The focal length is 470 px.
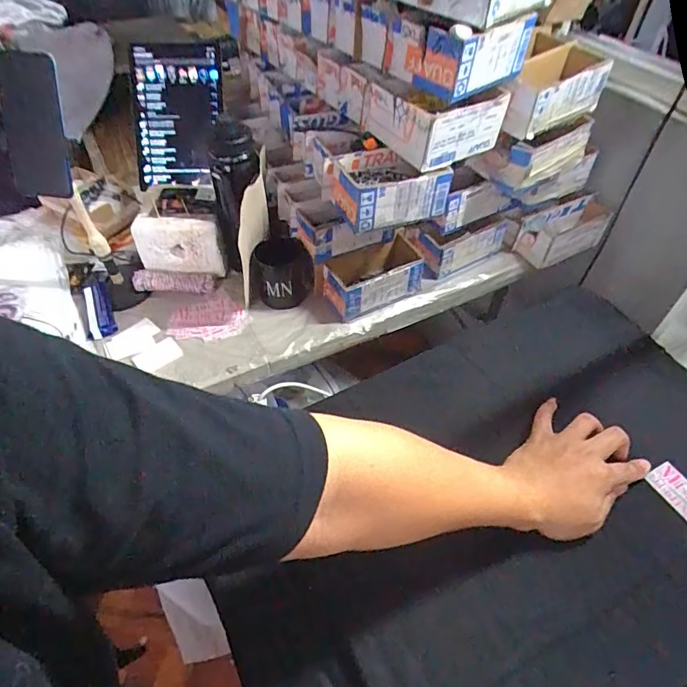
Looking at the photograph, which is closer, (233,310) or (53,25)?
(233,310)

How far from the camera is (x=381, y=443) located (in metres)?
0.310

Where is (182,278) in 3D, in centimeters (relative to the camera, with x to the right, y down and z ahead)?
(-29.3, -11.9, 85.6)

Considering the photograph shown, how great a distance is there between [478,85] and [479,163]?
0.768 ft

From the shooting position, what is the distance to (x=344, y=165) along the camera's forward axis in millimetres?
703

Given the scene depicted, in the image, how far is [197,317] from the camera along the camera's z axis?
0.857 meters

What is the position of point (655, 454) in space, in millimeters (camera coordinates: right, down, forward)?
(353, 125, 532)

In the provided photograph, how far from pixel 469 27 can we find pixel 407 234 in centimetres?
34.5

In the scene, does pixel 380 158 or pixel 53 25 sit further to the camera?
pixel 53 25

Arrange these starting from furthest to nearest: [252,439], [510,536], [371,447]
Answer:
[510,536] → [371,447] → [252,439]

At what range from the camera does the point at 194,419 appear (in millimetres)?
227

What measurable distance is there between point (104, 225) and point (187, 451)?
2.996 ft

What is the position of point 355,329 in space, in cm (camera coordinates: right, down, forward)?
(2.1, -2.5, 82.3)

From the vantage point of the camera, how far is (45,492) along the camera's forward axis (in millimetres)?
165

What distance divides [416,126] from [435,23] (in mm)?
119

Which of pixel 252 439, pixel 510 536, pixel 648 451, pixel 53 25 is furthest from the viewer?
pixel 53 25

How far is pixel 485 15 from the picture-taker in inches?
22.22

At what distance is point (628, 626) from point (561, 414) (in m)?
0.207

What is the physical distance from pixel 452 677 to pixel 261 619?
165mm

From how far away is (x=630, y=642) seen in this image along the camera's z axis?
0.393m

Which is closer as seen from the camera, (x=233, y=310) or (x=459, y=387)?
(x=459, y=387)

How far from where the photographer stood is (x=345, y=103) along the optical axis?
2.396 feet

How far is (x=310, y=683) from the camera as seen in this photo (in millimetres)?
385
